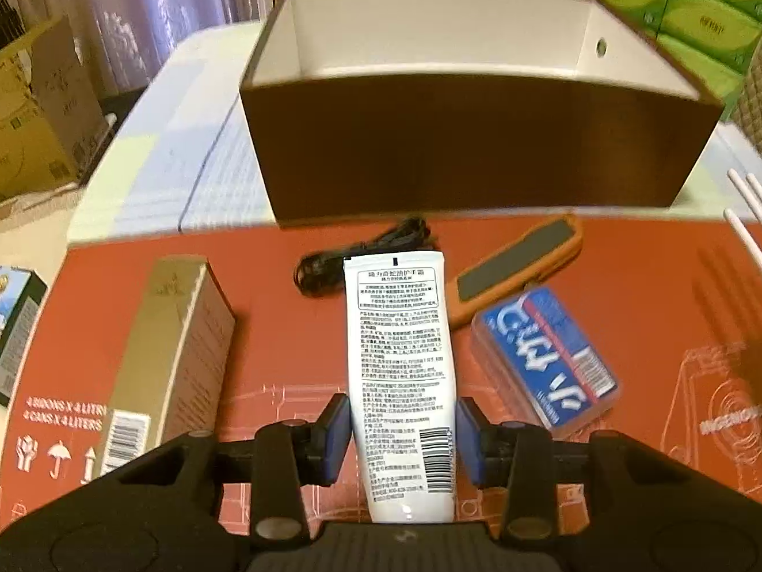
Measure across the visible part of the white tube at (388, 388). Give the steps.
Real size ≈ 3.9 cm
Edges: (347, 390), (455, 385)
Size in the image = √((455 - 347)² + (390 - 385)²) = 108 px
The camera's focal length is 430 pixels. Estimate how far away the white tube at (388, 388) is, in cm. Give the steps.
Distance from the camera = focal length · real size / size in the image = 430 · 3.9 / 108 = 15.5 cm
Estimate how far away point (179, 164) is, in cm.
34.6
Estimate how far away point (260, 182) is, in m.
0.33
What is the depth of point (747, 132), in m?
0.64
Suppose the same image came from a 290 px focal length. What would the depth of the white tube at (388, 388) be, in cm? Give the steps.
Distance from the camera = focal length · real size / size in the image = 290 · 3.9 / 108 = 10.5 cm
